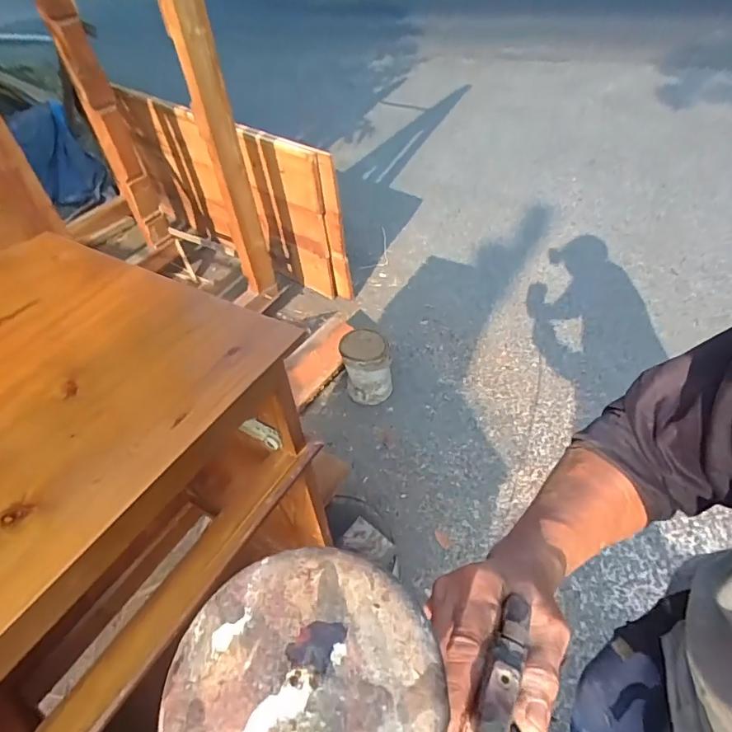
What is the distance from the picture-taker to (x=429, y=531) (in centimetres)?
147.2

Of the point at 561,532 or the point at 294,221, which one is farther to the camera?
the point at 294,221

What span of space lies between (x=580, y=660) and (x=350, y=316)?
58.71 inches

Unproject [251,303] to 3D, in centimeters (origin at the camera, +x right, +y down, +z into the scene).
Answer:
(-52.1, -28.4, 214.5)

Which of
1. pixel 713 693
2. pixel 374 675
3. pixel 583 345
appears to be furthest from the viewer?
pixel 583 345

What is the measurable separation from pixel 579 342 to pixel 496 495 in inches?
33.26

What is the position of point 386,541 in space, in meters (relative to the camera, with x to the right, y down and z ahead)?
(0.044, 0.382, 1.020)

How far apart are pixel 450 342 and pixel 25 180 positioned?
1557mm

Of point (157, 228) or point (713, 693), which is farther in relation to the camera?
point (157, 228)

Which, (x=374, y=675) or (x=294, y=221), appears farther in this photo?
(x=294, y=221)

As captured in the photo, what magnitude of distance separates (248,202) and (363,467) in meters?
1.252

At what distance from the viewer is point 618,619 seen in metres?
1.271

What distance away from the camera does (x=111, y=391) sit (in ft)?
1.330

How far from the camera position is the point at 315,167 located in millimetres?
1900

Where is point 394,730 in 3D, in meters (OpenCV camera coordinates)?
(0.007, 0.092, 0.119)

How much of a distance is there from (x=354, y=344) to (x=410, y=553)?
74.4 cm

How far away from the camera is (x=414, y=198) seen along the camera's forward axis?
2.779 m

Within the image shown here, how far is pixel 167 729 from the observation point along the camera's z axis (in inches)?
4.86

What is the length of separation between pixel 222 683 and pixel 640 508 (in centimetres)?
37.2

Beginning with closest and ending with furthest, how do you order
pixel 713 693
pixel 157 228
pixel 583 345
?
pixel 713 693 → pixel 583 345 → pixel 157 228

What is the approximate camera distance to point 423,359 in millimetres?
1994

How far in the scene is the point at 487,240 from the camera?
2466mm

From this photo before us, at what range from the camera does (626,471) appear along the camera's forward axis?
38.7 centimetres
